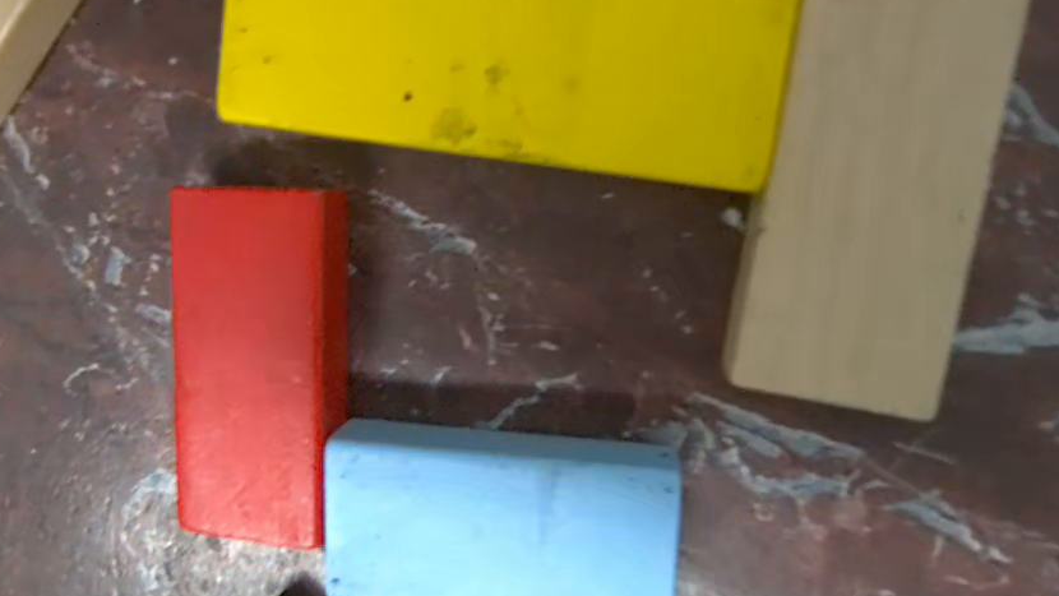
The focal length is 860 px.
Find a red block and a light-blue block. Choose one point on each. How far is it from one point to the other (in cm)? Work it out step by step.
Red block: at (263, 379), depth: about 15.3 cm
Light-blue block: at (509, 528), depth: about 14.6 cm
Difference across the image: about 4.9 cm
Depth difference = 15.3 - 14.6 = 0.7 cm
Total distance = sqrt(difference across the image^2 + depth difference^2) = sqrt(4.9^2 + 0.7^2) = 4.9 cm
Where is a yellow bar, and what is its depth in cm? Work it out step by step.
Location: (602, 65)
Opposite edges: (222, 36), (784, 83)
Apparent span = sqrt((784 - 222)^2 + (83 - 36)^2) = 564 px
Real span: about 9.0 cm
Depth = focal length * real span / apparent span = 860 * 9.0 / 564 = 13.7 cm
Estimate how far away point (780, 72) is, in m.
0.127
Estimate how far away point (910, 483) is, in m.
0.144
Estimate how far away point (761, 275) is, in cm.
13.2
